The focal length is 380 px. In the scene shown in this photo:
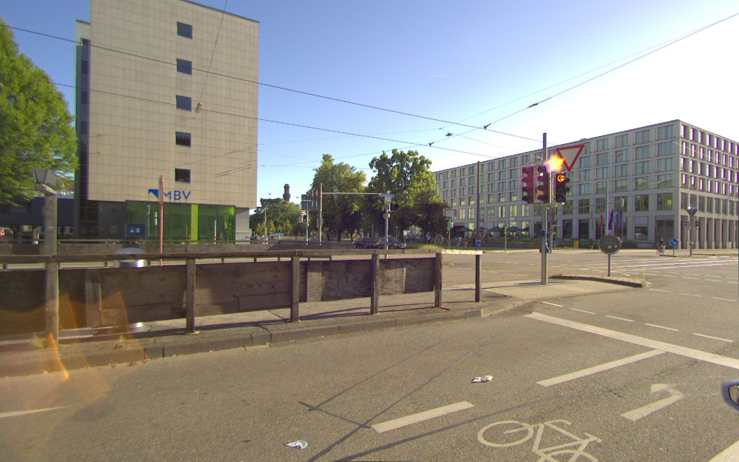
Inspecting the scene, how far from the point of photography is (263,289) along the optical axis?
18.3 feet

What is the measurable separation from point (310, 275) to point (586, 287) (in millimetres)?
8223

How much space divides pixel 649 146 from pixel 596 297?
82.0 meters

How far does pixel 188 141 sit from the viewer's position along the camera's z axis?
118 ft

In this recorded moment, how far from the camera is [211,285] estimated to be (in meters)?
5.19

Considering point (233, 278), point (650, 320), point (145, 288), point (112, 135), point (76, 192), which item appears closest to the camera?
point (145, 288)

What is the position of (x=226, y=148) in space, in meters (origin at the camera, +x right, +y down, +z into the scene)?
(-14.50, -8.13, 37.70)

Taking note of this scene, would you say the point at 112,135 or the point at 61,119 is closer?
the point at 61,119

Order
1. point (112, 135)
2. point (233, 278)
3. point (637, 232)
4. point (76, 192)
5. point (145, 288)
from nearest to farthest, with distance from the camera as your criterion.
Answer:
point (145, 288)
point (233, 278)
point (112, 135)
point (76, 192)
point (637, 232)

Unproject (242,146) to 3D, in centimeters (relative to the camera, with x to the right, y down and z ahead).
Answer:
(-1316, -849, 3846)

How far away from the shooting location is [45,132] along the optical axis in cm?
2643

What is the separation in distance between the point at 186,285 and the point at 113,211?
35007 millimetres

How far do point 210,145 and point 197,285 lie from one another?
3570 centimetres

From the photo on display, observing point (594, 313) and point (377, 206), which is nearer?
point (594, 313)

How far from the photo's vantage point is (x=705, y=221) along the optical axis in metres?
77.6

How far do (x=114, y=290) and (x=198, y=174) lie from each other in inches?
1383

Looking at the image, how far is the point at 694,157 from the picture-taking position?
73771mm

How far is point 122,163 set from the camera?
1311 inches

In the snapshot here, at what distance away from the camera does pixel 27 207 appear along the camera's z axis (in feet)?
184

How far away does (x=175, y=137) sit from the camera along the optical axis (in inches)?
1570

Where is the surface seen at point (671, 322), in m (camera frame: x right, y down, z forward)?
(5.24, 1.49, 6.64)

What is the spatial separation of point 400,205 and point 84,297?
5885cm

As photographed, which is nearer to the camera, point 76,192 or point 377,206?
point 76,192
